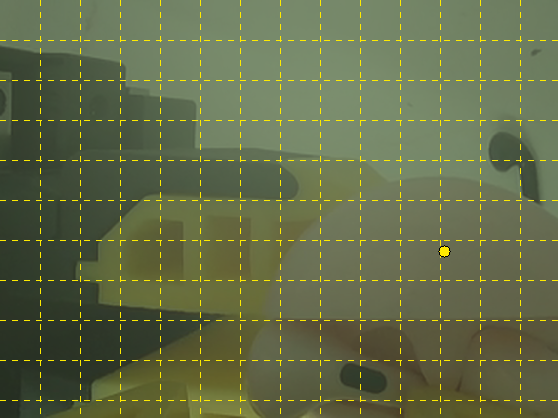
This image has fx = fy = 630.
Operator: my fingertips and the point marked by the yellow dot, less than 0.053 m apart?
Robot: Yes.
